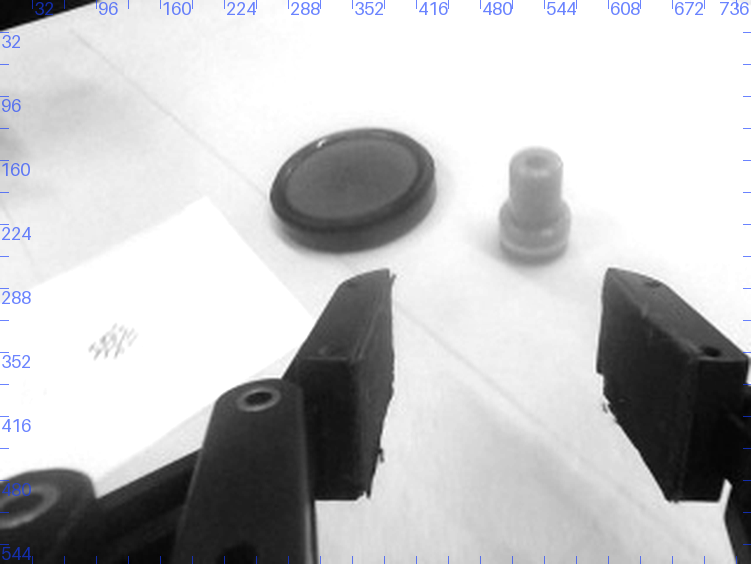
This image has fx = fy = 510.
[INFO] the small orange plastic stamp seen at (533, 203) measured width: 2.1 cm
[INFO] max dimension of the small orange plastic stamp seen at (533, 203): 4.0 cm
